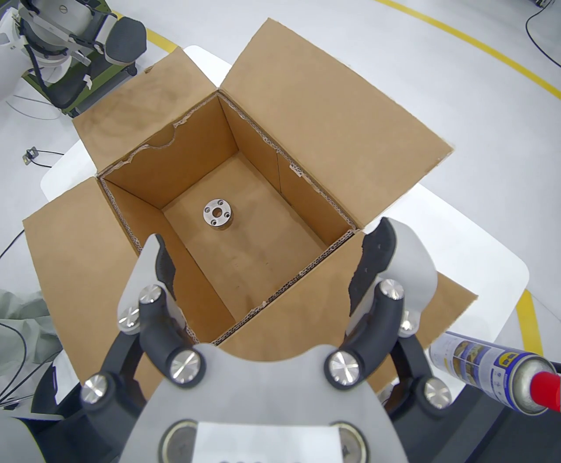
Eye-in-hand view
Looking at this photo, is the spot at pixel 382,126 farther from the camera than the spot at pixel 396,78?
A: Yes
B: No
B
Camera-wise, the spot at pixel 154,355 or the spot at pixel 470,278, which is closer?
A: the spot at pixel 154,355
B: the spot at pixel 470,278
A
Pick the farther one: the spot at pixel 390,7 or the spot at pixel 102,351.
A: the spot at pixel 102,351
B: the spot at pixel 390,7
B
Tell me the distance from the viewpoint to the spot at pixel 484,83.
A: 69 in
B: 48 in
B
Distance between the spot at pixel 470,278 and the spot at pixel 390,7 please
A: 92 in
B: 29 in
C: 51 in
A
